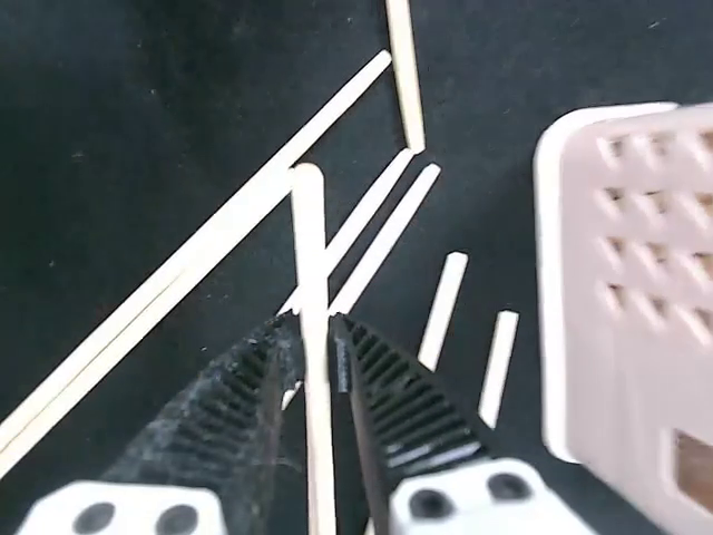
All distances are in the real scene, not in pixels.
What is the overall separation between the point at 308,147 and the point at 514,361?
11.6cm

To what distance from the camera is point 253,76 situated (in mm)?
156

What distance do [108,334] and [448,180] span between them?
0.123 m

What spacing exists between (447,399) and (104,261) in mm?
112

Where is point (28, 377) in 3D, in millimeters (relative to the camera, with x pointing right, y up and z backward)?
(-98, -36, -154)

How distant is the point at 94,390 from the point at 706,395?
0.581ft

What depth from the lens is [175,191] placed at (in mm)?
156

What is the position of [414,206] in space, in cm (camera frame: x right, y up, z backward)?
(2.3, 1.9, -17.7)

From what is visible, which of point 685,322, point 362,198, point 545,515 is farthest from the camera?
point 362,198

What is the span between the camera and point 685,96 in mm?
198

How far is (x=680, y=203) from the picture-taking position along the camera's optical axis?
0.131 metres

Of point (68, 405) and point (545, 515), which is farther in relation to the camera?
point (68, 405)

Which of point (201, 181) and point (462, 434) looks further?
point (201, 181)

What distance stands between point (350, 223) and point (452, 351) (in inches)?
2.54

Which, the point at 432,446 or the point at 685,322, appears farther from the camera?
the point at 685,322

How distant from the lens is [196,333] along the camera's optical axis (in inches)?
6.52

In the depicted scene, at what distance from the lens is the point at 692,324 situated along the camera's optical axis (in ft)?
0.440

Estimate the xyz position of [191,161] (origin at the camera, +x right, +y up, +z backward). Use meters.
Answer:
(-0.049, 0.030, -0.155)

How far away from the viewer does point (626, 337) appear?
159 millimetres

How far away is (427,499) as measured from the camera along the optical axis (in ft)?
0.250

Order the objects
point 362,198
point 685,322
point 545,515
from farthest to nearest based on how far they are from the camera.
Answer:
1. point 362,198
2. point 685,322
3. point 545,515

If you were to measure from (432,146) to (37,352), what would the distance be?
0.142 m

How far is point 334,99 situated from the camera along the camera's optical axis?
0.534 ft
